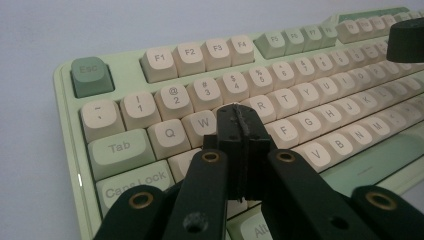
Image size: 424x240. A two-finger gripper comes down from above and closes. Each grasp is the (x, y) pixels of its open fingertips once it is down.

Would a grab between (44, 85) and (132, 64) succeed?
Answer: Yes

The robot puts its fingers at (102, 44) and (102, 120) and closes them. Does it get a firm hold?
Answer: No

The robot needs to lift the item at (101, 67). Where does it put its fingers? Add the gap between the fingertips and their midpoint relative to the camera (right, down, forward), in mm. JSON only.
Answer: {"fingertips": [[51, 86], [130, 73]], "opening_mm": 39, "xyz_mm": [-63, -22, 115]}

